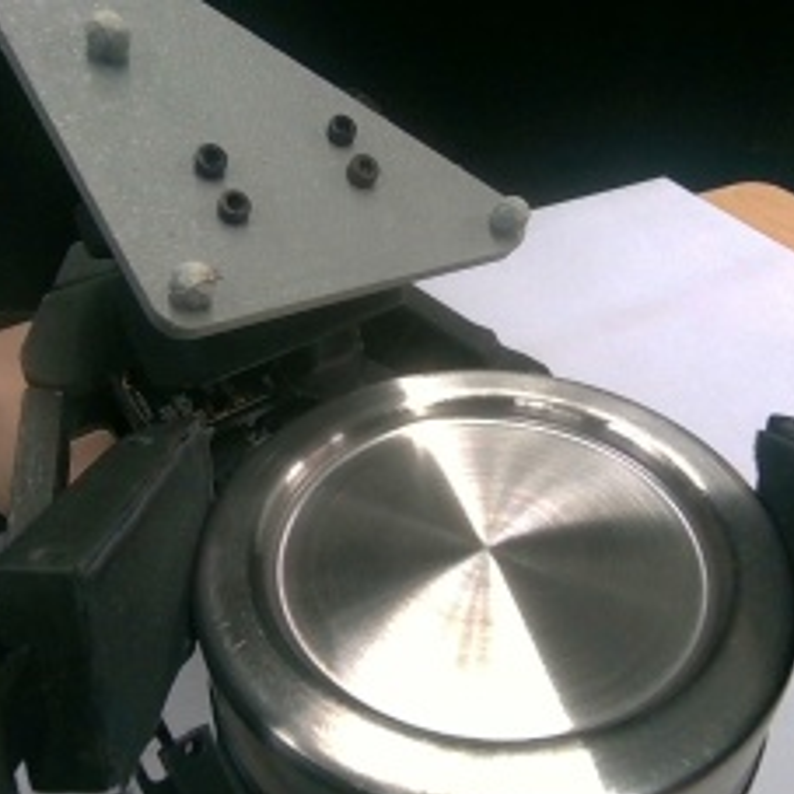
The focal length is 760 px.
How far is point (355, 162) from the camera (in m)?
0.111
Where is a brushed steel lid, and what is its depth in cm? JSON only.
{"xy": [494, 599], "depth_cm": 7.7}
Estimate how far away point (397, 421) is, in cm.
9.4
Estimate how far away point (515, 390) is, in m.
0.097
